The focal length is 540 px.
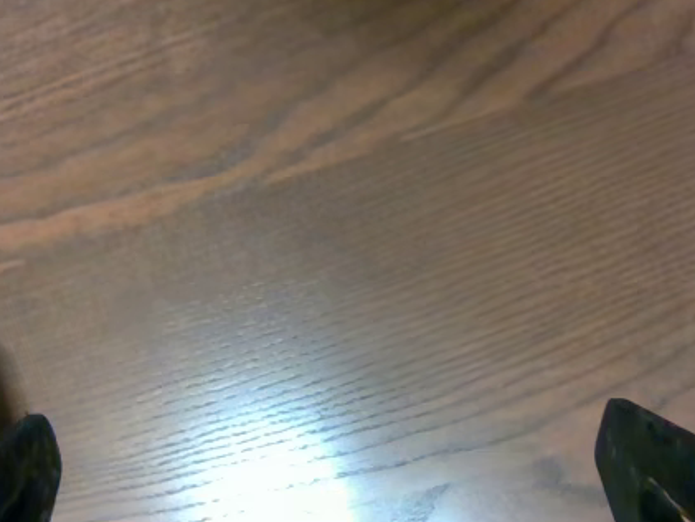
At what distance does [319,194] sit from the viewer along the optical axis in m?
0.28

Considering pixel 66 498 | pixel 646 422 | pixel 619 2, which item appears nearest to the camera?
pixel 646 422

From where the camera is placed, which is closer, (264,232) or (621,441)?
(621,441)

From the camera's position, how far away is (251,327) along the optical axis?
0.929 feet

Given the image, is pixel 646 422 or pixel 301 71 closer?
pixel 646 422

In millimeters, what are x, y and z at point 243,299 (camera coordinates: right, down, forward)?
(-56, 21, 282)

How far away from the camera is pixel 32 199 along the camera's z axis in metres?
0.28

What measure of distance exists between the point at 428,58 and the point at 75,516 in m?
0.32

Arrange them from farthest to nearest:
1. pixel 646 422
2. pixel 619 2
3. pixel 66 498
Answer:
1. pixel 66 498
2. pixel 619 2
3. pixel 646 422

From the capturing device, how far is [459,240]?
278 mm

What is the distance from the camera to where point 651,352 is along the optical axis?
0.28 metres

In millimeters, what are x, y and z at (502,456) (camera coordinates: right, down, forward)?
(81, 103, 286)

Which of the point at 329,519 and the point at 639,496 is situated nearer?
the point at 639,496

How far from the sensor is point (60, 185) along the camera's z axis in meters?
0.28

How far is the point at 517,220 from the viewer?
0.909ft

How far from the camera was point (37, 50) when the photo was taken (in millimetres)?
274

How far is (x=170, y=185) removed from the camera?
0.913 ft

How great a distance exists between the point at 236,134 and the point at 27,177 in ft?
0.39

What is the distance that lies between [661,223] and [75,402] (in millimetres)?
323

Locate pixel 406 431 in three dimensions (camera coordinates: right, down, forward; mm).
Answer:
(31, 90, 286)

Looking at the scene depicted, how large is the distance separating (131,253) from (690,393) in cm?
30.0

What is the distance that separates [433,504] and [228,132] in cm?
22.5
